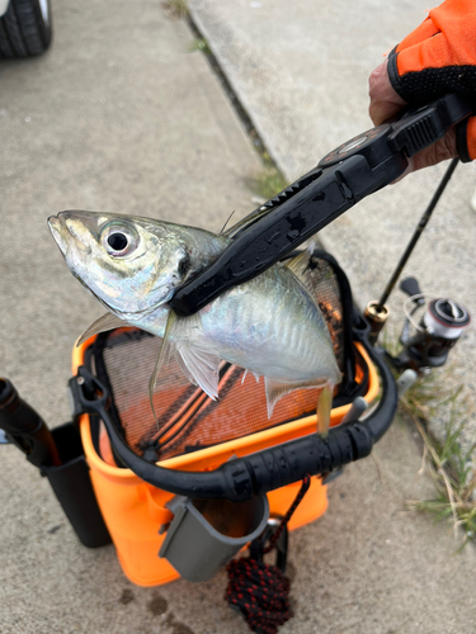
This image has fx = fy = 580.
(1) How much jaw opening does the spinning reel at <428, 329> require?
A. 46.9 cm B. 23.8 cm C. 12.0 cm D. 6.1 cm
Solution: D
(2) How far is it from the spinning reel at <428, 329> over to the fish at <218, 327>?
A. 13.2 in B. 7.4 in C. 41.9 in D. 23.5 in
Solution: A
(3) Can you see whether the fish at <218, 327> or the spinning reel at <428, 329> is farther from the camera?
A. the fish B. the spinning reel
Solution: B
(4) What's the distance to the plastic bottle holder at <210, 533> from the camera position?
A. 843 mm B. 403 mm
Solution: B
